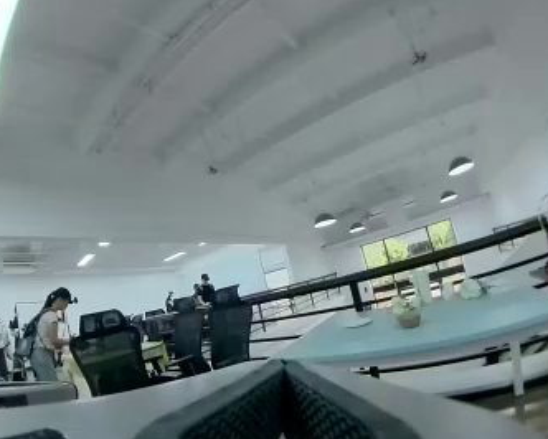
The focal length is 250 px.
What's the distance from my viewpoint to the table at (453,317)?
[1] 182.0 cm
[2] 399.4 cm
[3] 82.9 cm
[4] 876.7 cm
3
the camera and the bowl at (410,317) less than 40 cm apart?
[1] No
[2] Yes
1
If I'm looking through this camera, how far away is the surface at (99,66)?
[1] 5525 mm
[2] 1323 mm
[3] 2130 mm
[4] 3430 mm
3
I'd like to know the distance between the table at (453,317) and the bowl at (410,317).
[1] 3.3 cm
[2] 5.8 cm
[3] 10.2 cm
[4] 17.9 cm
4
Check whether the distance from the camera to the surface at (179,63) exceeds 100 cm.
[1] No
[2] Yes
2
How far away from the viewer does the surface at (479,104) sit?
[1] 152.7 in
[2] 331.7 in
1
